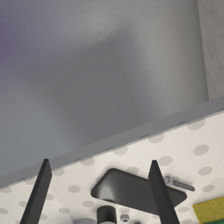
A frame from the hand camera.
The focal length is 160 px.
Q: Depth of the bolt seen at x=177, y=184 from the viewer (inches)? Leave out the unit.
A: 10.6
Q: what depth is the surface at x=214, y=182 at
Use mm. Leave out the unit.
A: 287
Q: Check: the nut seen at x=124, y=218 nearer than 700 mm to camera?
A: Yes.
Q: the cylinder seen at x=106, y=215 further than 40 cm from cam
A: No.
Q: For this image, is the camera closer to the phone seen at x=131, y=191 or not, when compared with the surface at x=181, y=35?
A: Yes.
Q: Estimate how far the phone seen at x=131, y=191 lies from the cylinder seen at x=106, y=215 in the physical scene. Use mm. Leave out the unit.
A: 69
